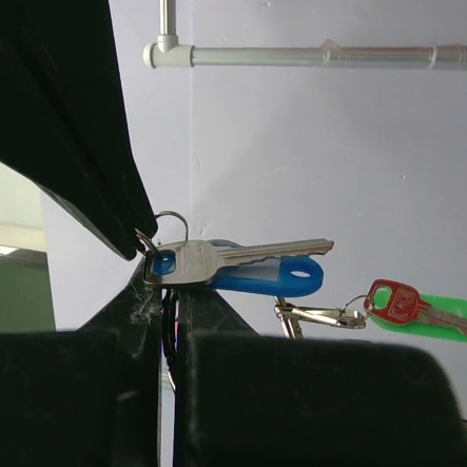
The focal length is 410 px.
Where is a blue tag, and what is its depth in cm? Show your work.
Pixel: (295, 276)
Edge pixels: (215, 277), (323, 277)
Apparent size = 323 − 215 = 108 px
Actual size ≈ 2.8 cm
Depth = focal length × actual size / apparent size = 410 × 2.8 / 108 = 10.6 cm
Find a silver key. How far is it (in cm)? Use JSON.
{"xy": [199, 260], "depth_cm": 11.4}
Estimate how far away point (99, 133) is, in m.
0.100
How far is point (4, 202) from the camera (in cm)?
107.4
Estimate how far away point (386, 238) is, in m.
0.683
